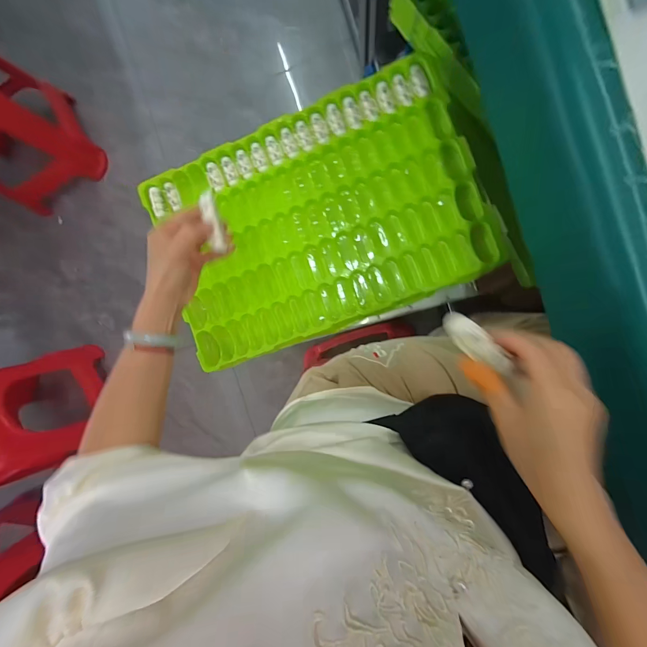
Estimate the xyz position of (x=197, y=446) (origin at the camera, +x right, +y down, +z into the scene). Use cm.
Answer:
(-49.2, 48.0, 121.5)

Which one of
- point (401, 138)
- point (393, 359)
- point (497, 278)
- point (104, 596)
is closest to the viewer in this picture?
point (104, 596)

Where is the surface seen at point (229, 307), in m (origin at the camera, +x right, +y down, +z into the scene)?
(-0.185, -0.031, 0.616)

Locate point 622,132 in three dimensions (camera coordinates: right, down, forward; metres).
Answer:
(0.242, -0.155, 0.259)

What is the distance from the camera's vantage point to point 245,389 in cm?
118.1

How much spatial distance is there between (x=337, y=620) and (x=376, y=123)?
0.65 meters

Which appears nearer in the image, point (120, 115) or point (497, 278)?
point (497, 278)

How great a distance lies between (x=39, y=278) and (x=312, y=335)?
143.9cm

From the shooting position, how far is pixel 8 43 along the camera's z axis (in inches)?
45.43

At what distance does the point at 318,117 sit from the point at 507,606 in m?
0.68

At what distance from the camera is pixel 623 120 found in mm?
258

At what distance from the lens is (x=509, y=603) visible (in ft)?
0.66

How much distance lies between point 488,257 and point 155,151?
127.8 cm

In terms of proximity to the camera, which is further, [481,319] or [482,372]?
[481,319]

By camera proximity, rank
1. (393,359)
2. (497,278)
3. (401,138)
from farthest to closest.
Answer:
1. (497,278)
2. (401,138)
3. (393,359)

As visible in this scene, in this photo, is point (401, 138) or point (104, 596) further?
point (401, 138)

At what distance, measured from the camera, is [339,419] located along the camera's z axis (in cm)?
36.4

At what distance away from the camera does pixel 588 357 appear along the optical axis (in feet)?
0.98

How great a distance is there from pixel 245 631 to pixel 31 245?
6.279 ft

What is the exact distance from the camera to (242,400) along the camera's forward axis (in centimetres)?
118.4

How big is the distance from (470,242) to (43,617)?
2.015 feet

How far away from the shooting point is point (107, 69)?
121.5 centimetres

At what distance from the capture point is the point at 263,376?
1180 mm
